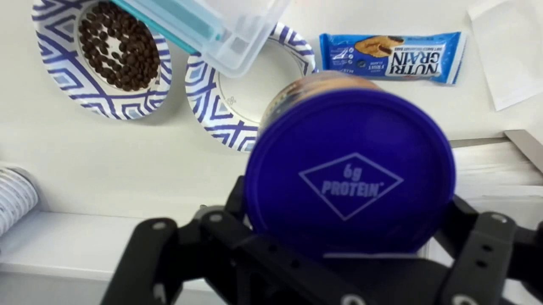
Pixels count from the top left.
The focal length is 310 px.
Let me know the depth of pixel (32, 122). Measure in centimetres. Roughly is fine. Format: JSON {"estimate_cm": 44}
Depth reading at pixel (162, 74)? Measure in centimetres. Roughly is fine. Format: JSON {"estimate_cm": 33}
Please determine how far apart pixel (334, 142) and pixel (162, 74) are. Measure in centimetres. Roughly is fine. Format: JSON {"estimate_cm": 26}
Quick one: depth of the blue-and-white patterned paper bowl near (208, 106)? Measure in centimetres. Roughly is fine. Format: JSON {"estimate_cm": 35}
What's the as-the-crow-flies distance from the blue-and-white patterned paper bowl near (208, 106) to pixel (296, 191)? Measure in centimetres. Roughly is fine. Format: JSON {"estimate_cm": 25}
